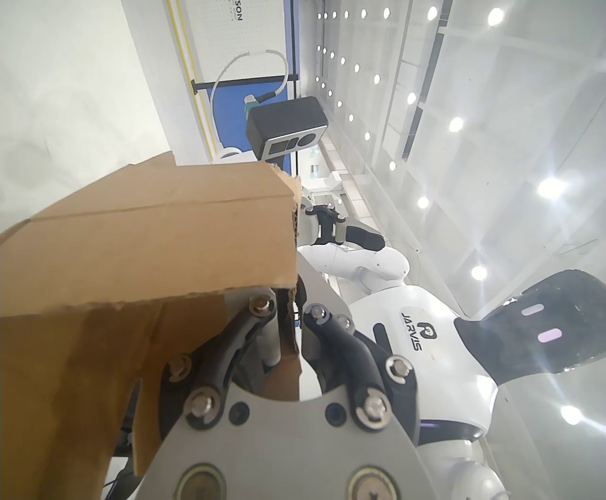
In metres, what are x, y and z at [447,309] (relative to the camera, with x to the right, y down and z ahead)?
(0.341, 0.120, 0.476)

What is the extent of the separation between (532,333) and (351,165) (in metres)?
7.182

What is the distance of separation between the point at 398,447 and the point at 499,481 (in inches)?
19.67

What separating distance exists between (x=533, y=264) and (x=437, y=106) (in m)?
3.153

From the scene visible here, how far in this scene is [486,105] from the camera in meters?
3.259

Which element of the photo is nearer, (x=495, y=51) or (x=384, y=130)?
(x=495, y=51)

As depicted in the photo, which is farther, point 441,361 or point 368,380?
point 441,361

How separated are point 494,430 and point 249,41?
6.183 metres

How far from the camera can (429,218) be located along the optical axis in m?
4.554

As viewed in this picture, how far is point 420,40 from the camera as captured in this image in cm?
387.6

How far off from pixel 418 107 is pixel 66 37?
226.64 inches

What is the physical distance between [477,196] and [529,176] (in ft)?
2.499

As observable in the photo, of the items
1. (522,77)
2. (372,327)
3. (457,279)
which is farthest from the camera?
(457,279)

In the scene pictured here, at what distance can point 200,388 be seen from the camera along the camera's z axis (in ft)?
0.198

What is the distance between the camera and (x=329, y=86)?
6591 millimetres

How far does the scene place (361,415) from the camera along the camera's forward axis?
0.054 meters

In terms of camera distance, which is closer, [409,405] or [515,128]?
[409,405]

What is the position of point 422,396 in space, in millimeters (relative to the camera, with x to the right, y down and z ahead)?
(212, 226, 348)

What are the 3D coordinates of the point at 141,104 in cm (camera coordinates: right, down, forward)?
(-31.0, -31.3, 45.1)

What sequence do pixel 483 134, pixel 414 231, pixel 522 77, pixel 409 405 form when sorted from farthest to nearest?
pixel 414 231, pixel 483 134, pixel 522 77, pixel 409 405

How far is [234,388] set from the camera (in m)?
0.063

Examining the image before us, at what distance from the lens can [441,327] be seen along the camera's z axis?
40.6 centimetres

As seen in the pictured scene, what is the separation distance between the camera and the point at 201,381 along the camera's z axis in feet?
0.204
